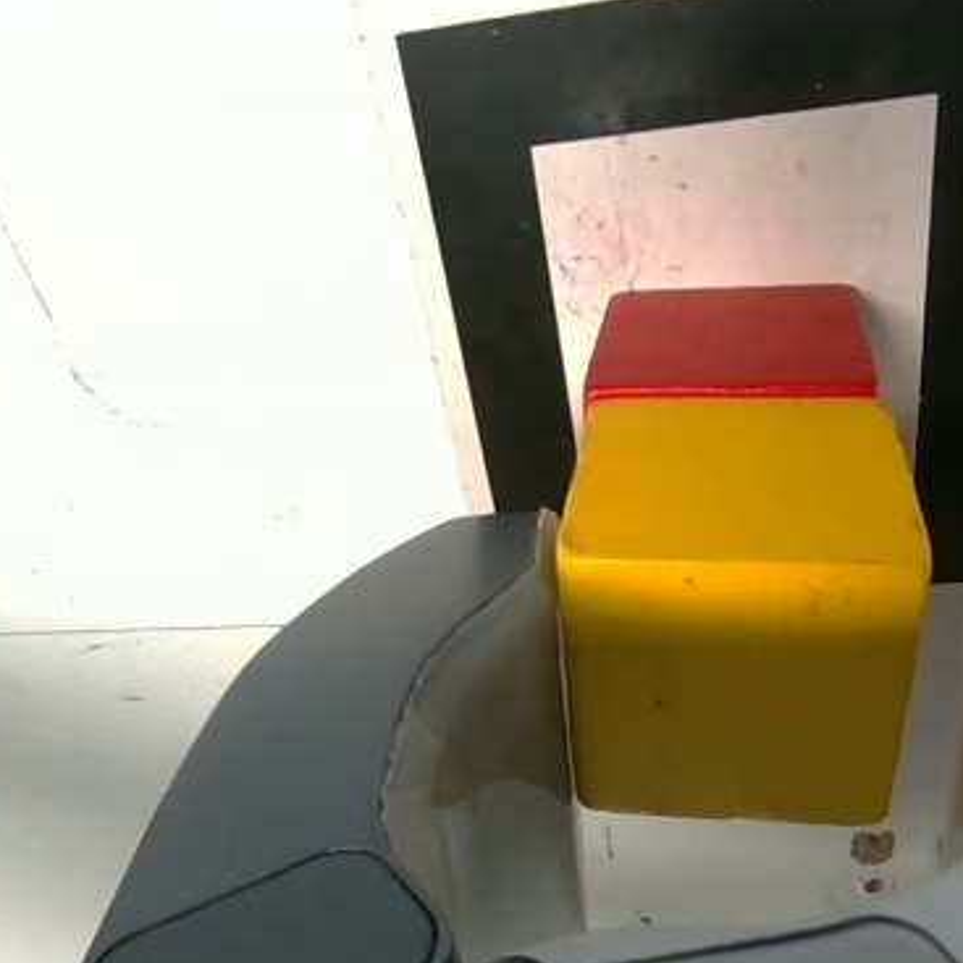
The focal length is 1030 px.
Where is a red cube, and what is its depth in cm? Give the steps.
Location: (733, 342)
Edge pixels: (594, 350), (867, 337)
Size in the image = sqrt((867 - 594)**2 + (350 - 337)**2) = 273 px
Physical size ~ 3.9 cm
Depth = focal length * physical size / size in the image = 1030 * 3.9 / 273 = 14.7 cm
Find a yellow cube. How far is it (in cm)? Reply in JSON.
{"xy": [743, 620], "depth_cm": 10.8}
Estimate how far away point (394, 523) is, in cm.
20.8
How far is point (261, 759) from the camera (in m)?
0.084
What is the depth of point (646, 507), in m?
0.116
